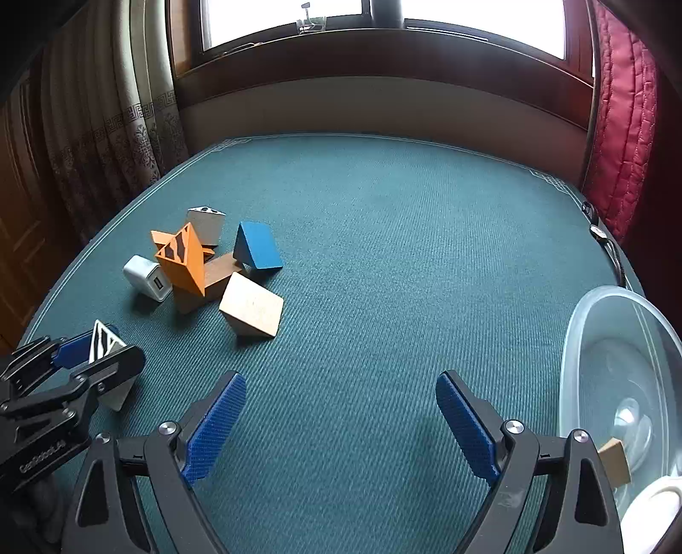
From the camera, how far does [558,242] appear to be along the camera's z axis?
208 mm

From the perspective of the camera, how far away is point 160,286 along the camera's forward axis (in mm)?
173

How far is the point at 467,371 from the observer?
0.440 ft

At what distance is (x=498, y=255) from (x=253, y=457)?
230 mm

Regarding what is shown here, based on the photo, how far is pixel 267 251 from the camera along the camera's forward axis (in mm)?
185

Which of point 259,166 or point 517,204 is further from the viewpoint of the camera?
point 259,166

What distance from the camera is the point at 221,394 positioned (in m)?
0.092

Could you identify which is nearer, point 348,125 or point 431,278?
point 431,278

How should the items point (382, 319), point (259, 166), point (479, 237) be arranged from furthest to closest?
1. point (259, 166)
2. point (479, 237)
3. point (382, 319)

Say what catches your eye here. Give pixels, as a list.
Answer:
- small tan block (615, 462)
- clear plastic container (597, 341)

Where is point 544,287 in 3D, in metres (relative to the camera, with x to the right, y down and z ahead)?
(0.166, -0.010, 0.170)

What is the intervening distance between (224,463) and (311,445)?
0.048 meters

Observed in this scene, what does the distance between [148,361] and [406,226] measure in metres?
0.233

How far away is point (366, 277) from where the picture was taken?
0.603 feet

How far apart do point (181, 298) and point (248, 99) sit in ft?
1.881

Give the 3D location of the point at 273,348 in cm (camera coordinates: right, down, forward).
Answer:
(-4.1, 2.9, 15.1)

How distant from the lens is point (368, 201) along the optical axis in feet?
0.826

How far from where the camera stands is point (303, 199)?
26.0 cm
